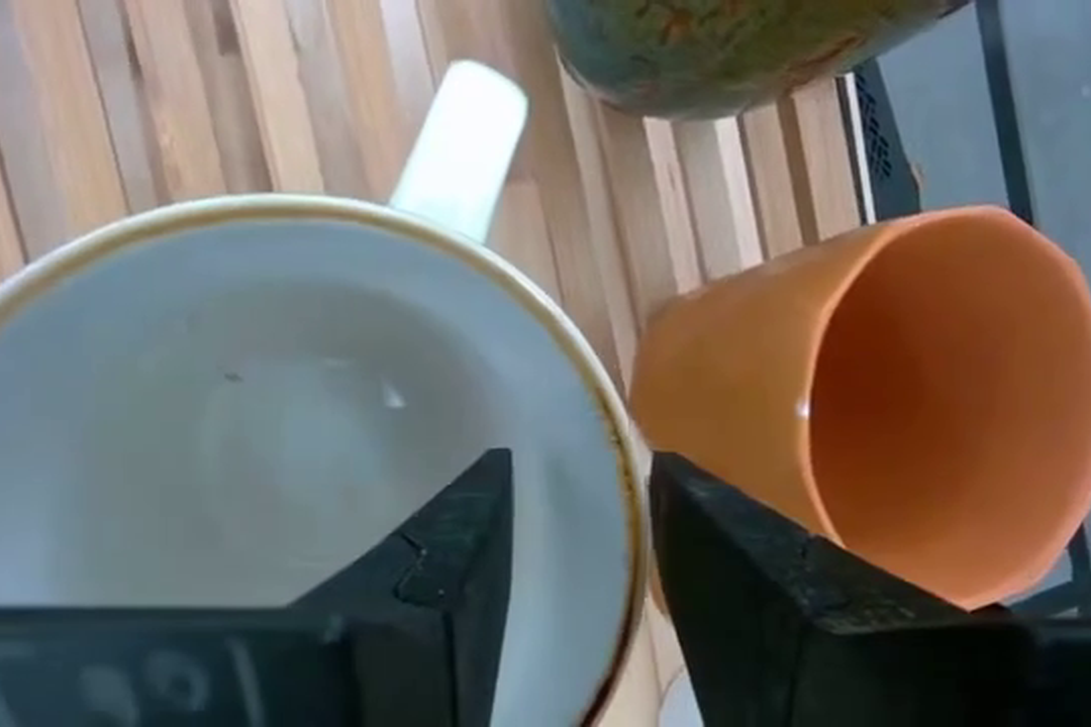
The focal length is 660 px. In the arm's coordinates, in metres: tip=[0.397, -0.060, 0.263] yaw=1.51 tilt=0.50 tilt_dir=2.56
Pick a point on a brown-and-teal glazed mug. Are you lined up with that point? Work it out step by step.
Brown-and-teal glazed mug: at (679, 59)
Going straight down, the gripper lands at: (586, 481)
Gap right in the picture ≈ 0.044 m
Gap up in the picture ≈ 0.104 m
Picture right, in the arm's axes = (cos(yaw), sin(yaw)) = (cos(1.51), sin(1.51)) = (0.061, 0.998)
Picture up, in the arm's axes = (-sin(yaw), cos(yaw)) = (-0.998, 0.061)
Move = gap right × picture right + gap up × picture up = 0.044 × (0.061, 0.998) + 0.104 × (-0.998, 0.061) = (-0.101, 0.050) m
New position = tip + move = (0.397, -0.060) + (-0.101, 0.050) = (0.296, -0.010) m
Distance to move = √((-0.101)² + 0.050²) = 0.113 m
Lined up (within 0.02 m)? 0.113 ≥ 0.02, so no
